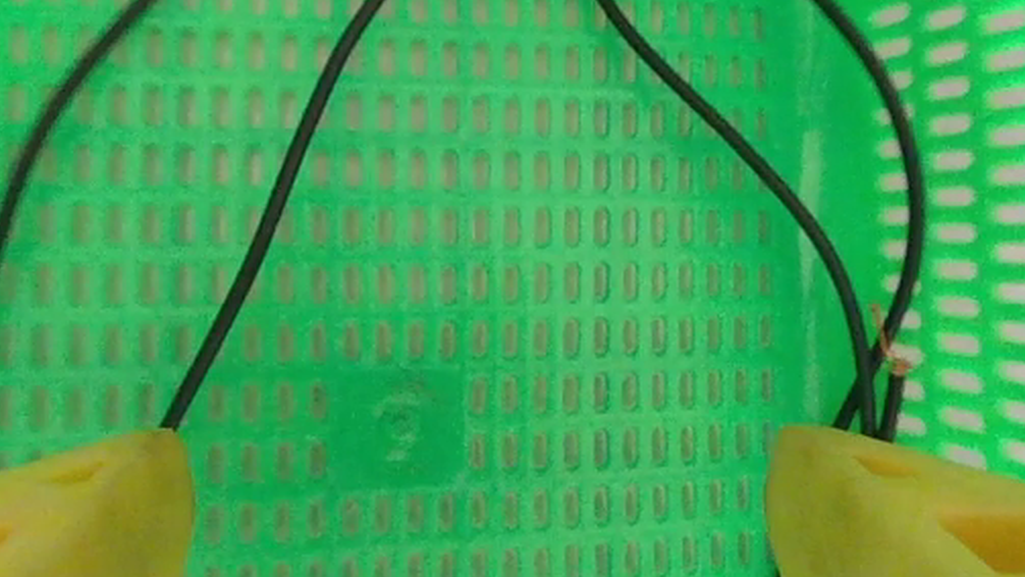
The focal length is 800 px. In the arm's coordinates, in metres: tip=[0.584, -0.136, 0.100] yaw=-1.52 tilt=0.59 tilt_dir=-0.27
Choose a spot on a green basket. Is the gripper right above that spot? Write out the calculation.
Green basket: pixel (534, 327)
Going straight down, the gripper lands at: (405, 379)
Gap right in the picture ≈ 0.028 m
Gap up in the picture ≈ 0.010 m
Picture right, in the arm's axes = (cos(yaw), sin(yaw)) = (cos(-1.52), sin(-1.52)) = (0.051, -0.999)
Picture up, in the arm's axes = (-sin(yaw), cos(yaw)) = (0.999, 0.051)
Move = gap right · picture right + gap up · picture up = 0.028 · (0.051, -0.999) + 0.010 · (0.999, 0.051) = (0.011, -0.027) m
New position = tip + move = (0.584, -0.136) + (0.011, -0.027) = (0.595, -0.163) m
Length of the move = √(0.011² + (-0.027)²) = 0.029 m
Lined up (within 0.02 m)? 0.029 ≥ 0.02, so no
